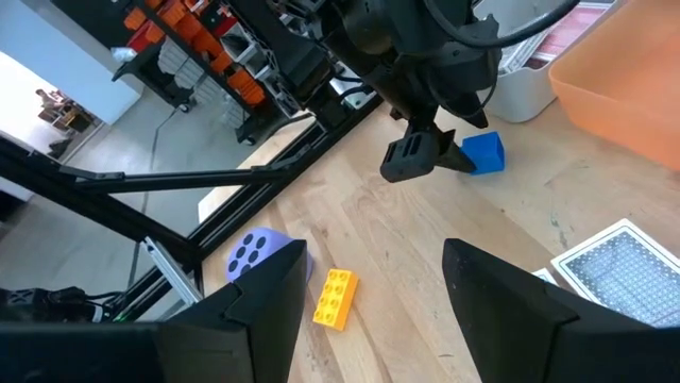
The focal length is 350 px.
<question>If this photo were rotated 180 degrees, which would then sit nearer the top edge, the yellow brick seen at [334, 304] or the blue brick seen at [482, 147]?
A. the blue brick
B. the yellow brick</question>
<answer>B. the yellow brick</answer>
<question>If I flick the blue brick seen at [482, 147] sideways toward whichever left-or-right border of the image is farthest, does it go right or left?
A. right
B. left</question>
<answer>B. left</answer>
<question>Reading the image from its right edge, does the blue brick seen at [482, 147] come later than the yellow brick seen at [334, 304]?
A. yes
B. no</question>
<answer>B. no</answer>
